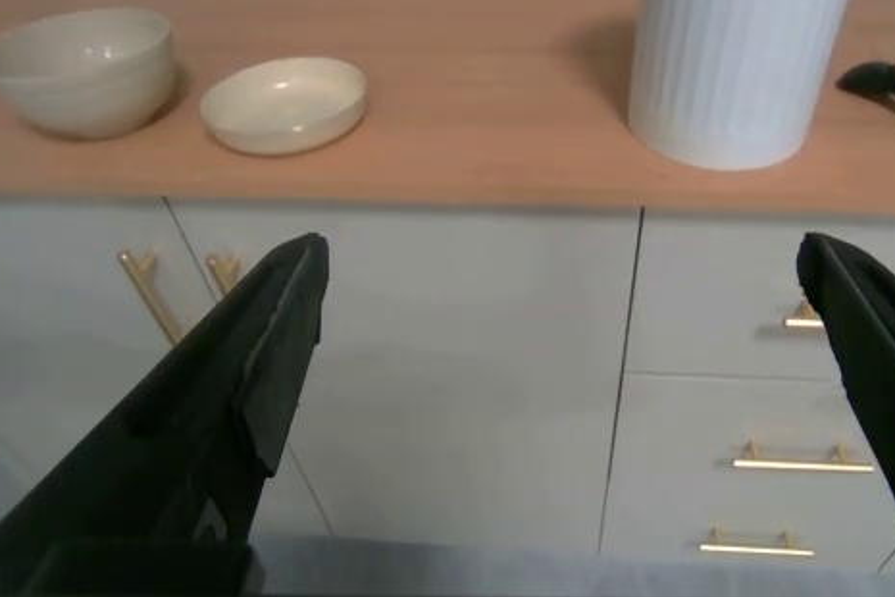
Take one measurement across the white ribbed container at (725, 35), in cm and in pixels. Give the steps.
True size ≈ 12.1 cm
Endpoints: (639, 26), (831, 48)
Apparent size = sqrt((831 - 639)^2 + (48 - 26)^2) = 193 px
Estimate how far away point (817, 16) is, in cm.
37.3
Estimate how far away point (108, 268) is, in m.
0.528
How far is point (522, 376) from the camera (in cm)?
58.4
